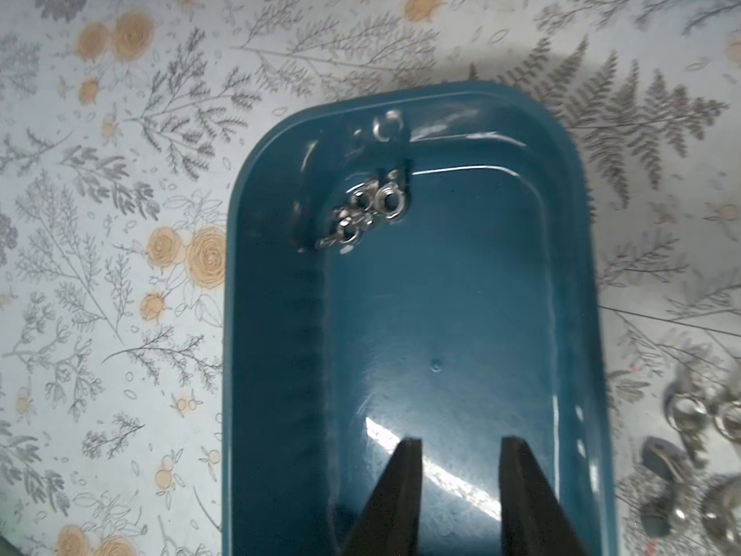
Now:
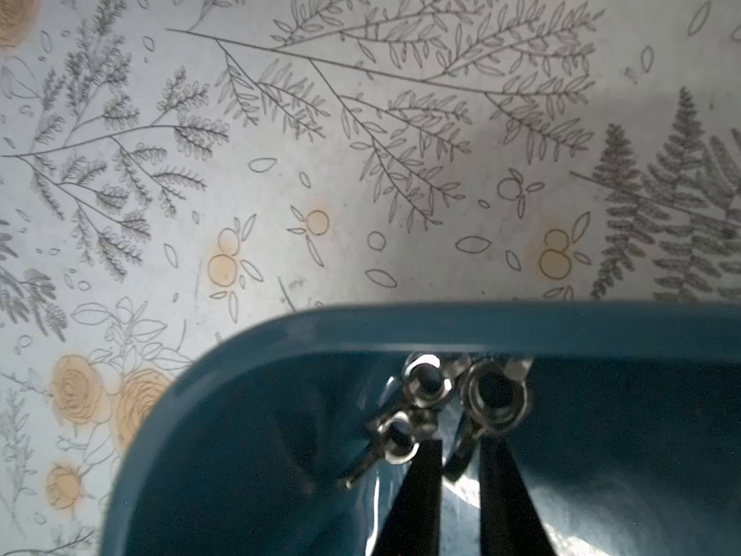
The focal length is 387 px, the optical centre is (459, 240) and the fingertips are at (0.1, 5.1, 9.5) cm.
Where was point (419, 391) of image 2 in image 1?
[356, 205]
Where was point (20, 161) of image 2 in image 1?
[135, 122]
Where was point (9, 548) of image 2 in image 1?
[111, 352]
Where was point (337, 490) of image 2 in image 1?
[316, 250]
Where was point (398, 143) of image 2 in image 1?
[348, 95]
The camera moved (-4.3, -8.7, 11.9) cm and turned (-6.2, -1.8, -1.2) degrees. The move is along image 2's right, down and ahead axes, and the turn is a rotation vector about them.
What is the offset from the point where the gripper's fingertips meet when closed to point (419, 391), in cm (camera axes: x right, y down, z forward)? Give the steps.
In image 1: (356, 205)
Lens distortion: small
With the camera's turn undone = (356, 205) rotated by (6.2, 1.8, 1.2) degrees = (369, 161)
Parallax in y = 161 - 391 = -230 px
Pixels from centre = 161 - 240 = -79 px
Depth = (focal length · move down - pixels from centre · move ahead) / parallax = (387 · (-8.7) - (-79) · 11.9) / (-230) = (-3366.9 - (-940.1)) / (-230) = -2426.8 / (-230) = 10.6 cm
Right of the camera ≈ -1.1 cm
Down from the camera ≈ 3.9 cm
Offset = (right, down, depth) - fingertips = (-1.1, 3.9, 10.6) - (0.1, 5.1, 9.5) = (-1.2, -1.2, 1.1) cm
Between the fingers? maybe
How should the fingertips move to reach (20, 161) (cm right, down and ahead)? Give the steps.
In image 1: (135, 122)
Lens distortion: small
With the camera's turn undone = (135, 122) rotated by (6.2, 1.8, 1.2) degrees = (146, 71)
Parallax in x = 146 - 20 = 126 px
Pixels from centre = 146 - 459 = -313 px
Depth = (focal length · move right - pixels from centre · move ahead) / parallax = (387 · (-4.3) - (-313) · 11.9) / 126 = (-1664.1 - (-3724.7)) / 126 = 2060.6 / 126 = 16.4 cm
Right of the camera ≈ -18.7 cm
Down from the camera ≈ -3.1 cm
Offset = (right, down, depth) - fingertips = (-18.7, -3.1, 16.4) - (0.1, 5.1, 9.5) = (-18.8, -8.2, 6.9) cm
Between the fingers? no
